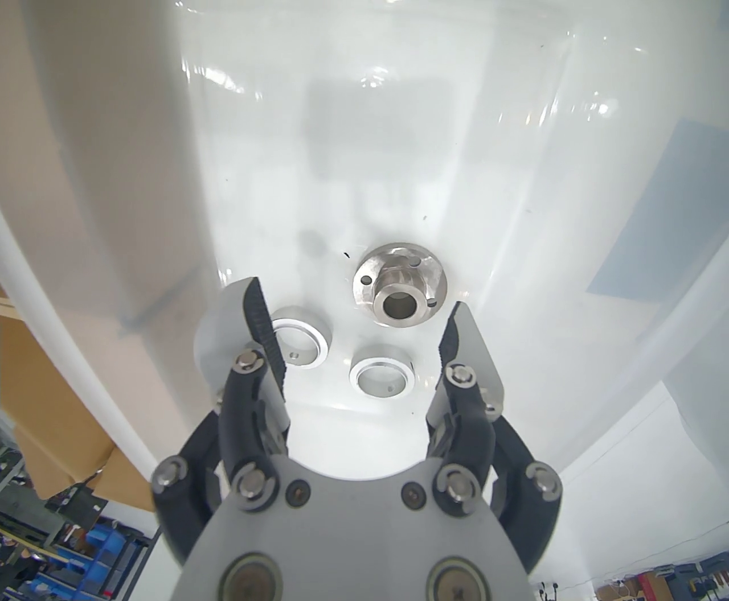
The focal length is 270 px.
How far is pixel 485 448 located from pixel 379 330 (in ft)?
0.426

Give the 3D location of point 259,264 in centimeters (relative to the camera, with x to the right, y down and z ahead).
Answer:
(-6.2, -2.6, 17.7)

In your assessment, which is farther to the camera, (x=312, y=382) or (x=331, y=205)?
(x=312, y=382)

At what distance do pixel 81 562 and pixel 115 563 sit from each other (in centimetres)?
52.7

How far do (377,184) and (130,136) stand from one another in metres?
0.114

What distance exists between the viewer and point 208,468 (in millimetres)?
71

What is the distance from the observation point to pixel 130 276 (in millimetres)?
121

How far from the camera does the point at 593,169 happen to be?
0.125m

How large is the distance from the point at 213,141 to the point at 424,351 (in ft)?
0.607

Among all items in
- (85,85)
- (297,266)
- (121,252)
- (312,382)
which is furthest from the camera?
(312,382)

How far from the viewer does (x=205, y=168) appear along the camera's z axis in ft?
0.482

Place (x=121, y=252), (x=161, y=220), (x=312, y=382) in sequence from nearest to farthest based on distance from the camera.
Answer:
(x=121, y=252), (x=161, y=220), (x=312, y=382)

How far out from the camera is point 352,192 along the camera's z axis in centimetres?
14.6

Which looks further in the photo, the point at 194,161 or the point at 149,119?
the point at 194,161

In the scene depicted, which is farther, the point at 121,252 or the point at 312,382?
the point at 312,382

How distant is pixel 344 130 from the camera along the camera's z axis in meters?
0.130

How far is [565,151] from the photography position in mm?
123

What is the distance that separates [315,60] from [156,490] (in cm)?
16.7

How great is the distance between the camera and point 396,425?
25.7 cm

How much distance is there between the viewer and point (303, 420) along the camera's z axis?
26.6 centimetres

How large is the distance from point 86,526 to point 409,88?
4296 mm

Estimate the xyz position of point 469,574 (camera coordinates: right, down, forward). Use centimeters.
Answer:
(2.1, 5.0, 4.7)

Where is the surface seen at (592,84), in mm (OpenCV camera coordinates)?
(104, -96, 107)
